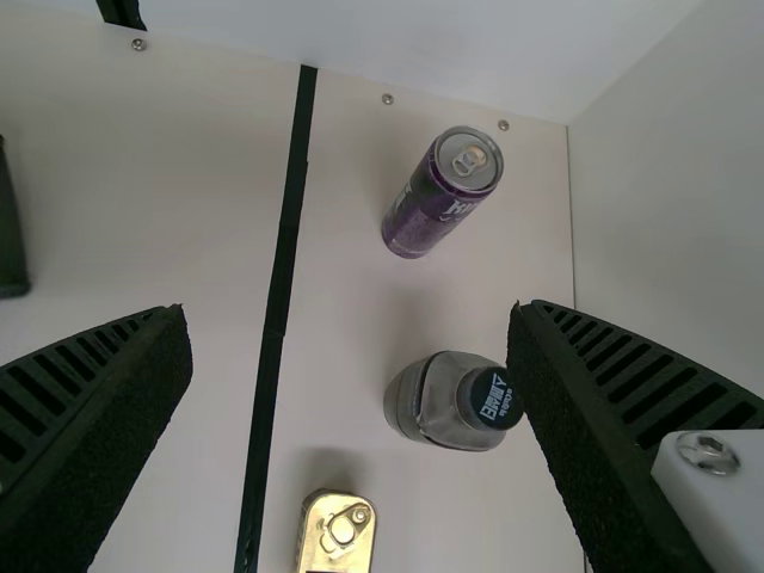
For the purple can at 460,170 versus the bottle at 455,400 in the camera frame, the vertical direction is up.
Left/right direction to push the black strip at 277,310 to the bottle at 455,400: right.
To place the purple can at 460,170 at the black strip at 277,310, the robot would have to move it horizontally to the left in the image.
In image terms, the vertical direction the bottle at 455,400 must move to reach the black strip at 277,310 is up.
